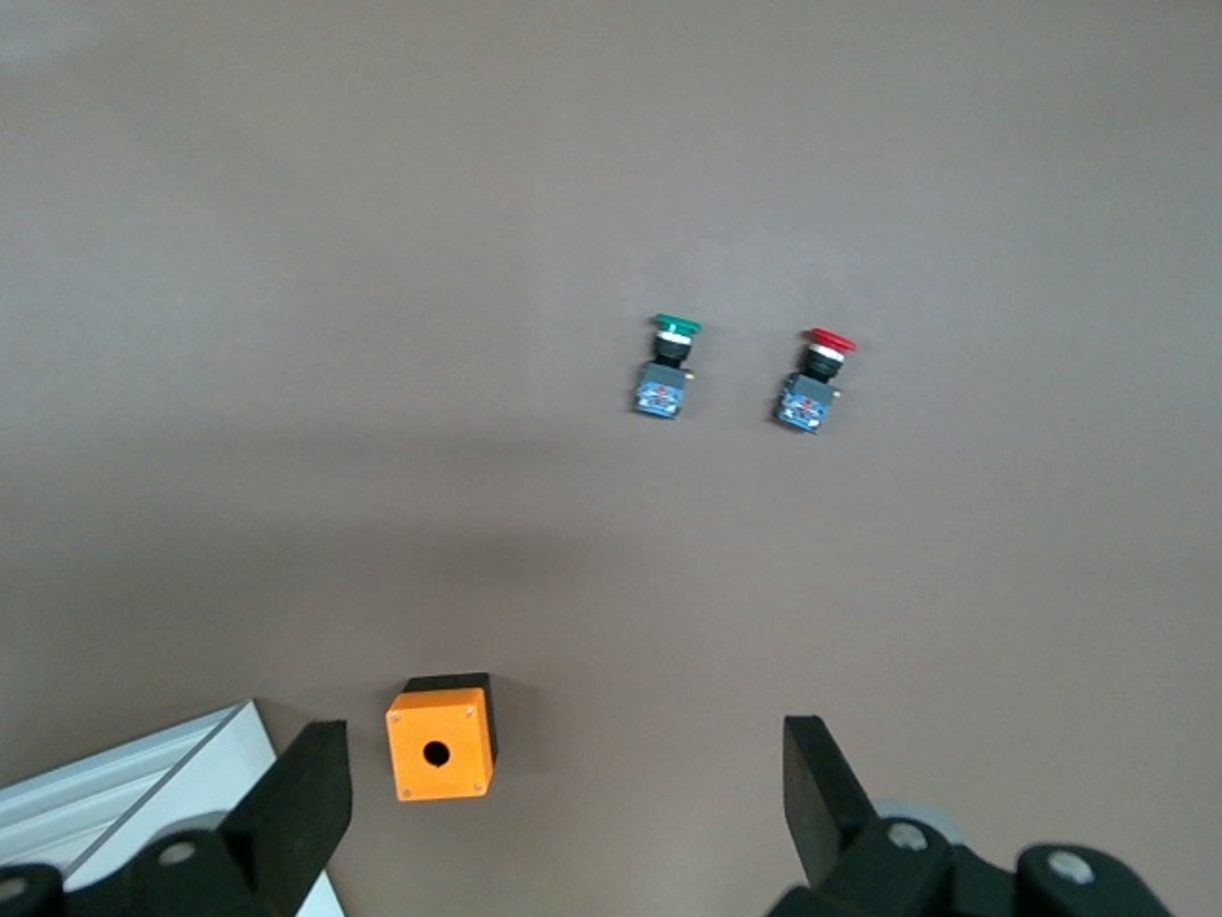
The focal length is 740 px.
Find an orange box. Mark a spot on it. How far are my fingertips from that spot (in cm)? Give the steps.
Where the fingertips would meet: at (566, 730), depth ~ 16.4 cm
Orange box: at (442, 734), depth ~ 58.0 cm
Ahead = object depth - fingertip depth = 58.0 - 16.4 = 41.6 cm
Right of the fingertips ~ -12.6 cm
Down from the fingertips ~ 15.5 cm
Straight-line distance = sqrt(ahead**2 + right**2 + down**2) = sqrt(41.6**2 + (-12.6)**2 + 15.5**2) = 46.1 cm
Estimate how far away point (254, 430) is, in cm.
61.2
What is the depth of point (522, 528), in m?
0.620
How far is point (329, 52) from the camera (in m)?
0.569
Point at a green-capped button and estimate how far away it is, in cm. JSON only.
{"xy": [667, 365], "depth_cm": 58.2}
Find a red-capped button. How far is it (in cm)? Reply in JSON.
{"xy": [816, 379], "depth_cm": 58.0}
